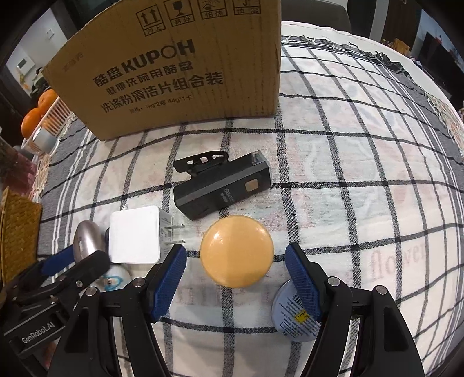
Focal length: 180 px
> Is the orange lid too wide to grasp if the fingers open to 0.086 m?
no
> Moving the cardboard box at 173,69 horizontally to reach the barcode label: right or left?
right
> Which vertical direction in the frame gets the cardboard box at 173,69 over to the orange lid?
down
